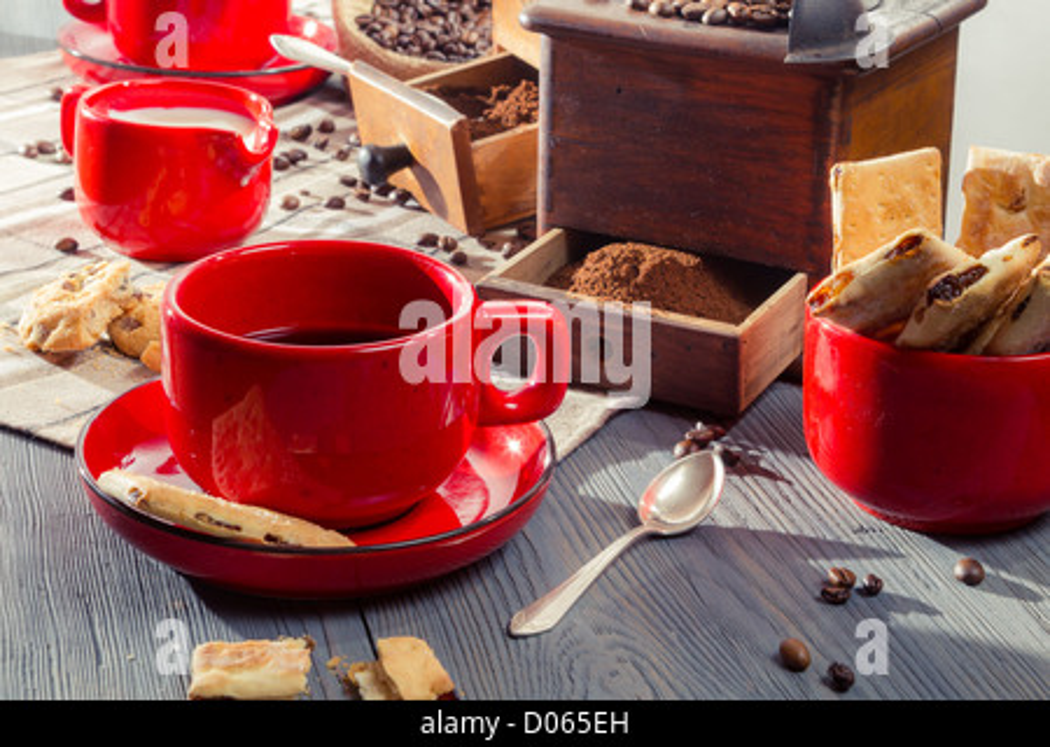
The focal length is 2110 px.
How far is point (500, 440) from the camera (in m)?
0.669
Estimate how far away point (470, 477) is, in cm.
65.3
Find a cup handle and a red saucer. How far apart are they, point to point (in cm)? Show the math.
Cup handle: pixel (544, 365), depth ≈ 63.7 cm
Red saucer: pixel (325, 573), depth ≈ 59.0 cm
Difference across the image ≈ 8.5 cm
Depth difference = 63.7 - 59.0 = 4.7 cm
Straight-line distance = sqrt(difference across the image^2 + depth difference^2) = sqrt(8.5^2 + 4.7^2) = 9.7 cm
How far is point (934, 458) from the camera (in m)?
0.631
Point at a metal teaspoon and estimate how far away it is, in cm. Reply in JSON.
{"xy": [654, 514], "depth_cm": 66.5}
